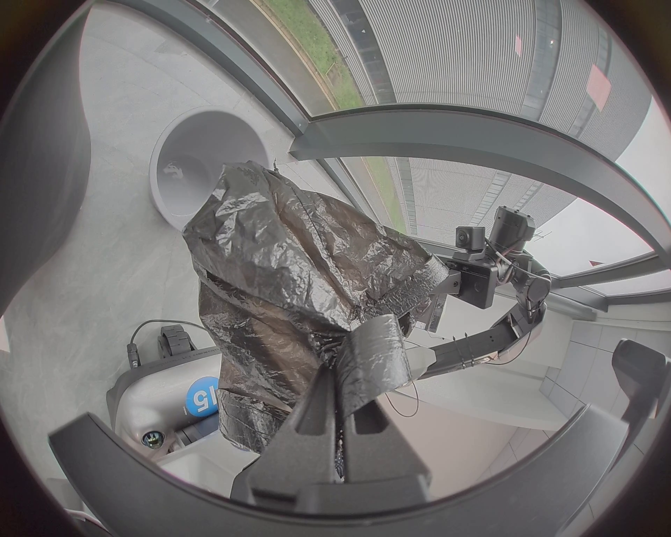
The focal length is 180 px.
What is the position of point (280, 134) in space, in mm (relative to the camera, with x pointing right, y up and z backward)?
(-204, 498, -555)

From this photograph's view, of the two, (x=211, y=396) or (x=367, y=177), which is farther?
(x=367, y=177)

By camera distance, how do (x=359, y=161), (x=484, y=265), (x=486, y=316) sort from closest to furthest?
(x=484, y=265) < (x=359, y=161) < (x=486, y=316)

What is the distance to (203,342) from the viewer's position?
497mm

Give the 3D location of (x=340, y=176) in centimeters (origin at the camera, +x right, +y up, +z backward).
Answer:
(2.4, 48.7, -88.9)

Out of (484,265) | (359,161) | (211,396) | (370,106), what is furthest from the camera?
(359,161)

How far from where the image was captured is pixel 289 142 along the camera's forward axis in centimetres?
60.5

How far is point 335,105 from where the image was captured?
50.5cm

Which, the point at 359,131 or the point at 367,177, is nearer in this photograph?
the point at 359,131

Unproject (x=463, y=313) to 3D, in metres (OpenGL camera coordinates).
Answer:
(1.496, -0.508, -1.813)

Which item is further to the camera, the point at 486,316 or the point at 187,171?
the point at 486,316

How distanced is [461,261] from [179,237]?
1.974 feet

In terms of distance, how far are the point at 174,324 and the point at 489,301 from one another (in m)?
0.650

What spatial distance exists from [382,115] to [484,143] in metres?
0.318

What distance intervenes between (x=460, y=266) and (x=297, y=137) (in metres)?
0.729

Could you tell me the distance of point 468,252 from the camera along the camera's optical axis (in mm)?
198

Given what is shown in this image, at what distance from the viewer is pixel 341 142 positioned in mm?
511

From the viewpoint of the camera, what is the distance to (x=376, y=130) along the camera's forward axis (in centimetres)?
46.3

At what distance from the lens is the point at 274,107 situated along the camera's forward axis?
46.3 centimetres

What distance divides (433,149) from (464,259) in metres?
0.390

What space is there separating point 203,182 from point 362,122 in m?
0.515

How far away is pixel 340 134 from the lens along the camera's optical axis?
518 millimetres

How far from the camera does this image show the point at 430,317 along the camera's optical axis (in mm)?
1710
